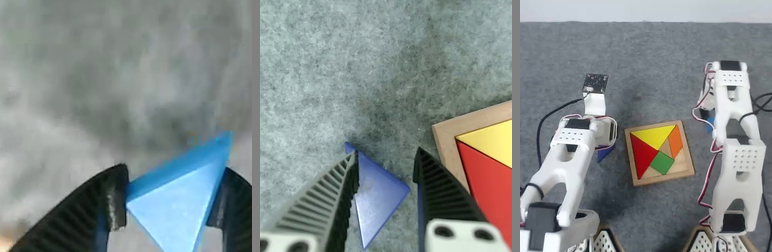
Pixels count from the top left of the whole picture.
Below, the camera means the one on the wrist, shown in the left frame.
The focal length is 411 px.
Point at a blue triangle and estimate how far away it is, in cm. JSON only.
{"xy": [177, 207], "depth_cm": 11.3}
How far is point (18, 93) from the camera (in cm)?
12.1
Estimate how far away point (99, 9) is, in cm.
10.8
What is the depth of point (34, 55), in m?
0.11
